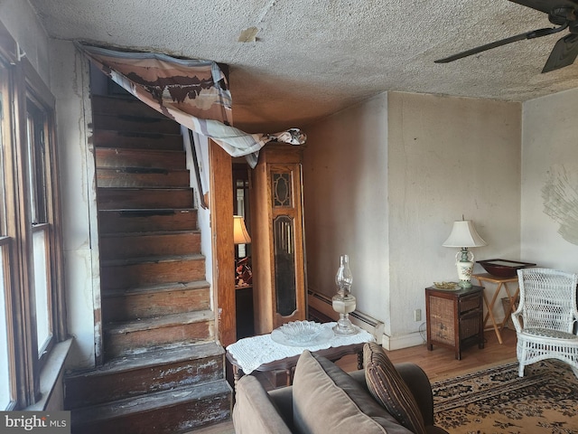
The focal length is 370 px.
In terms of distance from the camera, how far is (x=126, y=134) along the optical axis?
3.88 meters

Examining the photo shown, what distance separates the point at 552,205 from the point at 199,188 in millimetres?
3603

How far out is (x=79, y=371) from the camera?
7.70ft

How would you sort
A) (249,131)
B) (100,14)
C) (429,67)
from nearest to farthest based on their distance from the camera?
(100,14) → (429,67) → (249,131)

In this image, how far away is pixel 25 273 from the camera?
5.42 feet

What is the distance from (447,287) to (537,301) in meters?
0.73

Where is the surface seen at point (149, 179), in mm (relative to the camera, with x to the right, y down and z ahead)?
(-1395, -375, 3705)

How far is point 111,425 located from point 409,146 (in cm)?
330

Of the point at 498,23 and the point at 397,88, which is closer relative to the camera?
the point at 498,23

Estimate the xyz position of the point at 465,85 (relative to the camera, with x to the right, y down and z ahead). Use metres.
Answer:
(1.65, -1.23, 3.46)

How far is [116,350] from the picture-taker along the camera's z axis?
2600mm

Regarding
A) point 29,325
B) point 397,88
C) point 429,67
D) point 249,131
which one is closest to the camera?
point 29,325

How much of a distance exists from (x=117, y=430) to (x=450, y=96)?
13.1 ft

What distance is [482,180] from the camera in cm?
401

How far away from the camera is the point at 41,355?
200 cm

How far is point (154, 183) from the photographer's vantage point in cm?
373

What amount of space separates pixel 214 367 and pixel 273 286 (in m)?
0.73

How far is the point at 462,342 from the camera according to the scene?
3.38m

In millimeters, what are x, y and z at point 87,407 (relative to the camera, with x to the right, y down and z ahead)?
(-1249, 1176, 2293)

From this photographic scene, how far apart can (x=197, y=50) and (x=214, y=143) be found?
0.63 meters

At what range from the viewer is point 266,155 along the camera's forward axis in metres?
2.88

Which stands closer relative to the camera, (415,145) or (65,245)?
(65,245)

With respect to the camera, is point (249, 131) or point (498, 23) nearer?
point (498, 23)
